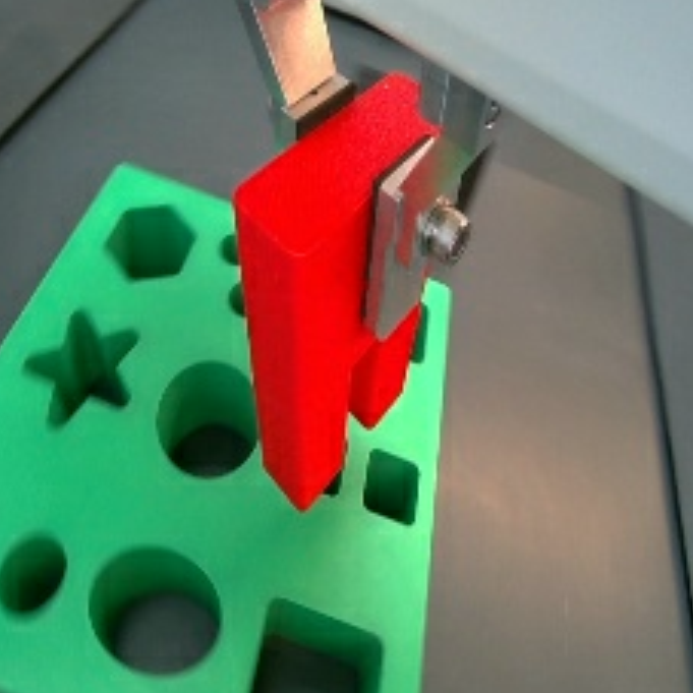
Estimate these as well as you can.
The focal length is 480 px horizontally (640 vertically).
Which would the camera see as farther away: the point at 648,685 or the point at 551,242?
point at 551,242
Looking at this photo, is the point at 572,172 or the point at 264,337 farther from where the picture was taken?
point at 572,172
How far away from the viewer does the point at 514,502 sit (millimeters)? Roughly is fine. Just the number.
309
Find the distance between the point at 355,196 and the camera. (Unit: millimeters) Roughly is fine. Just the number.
115
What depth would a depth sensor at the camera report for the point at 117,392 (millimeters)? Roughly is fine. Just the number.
280
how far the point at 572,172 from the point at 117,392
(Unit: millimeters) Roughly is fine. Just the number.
458
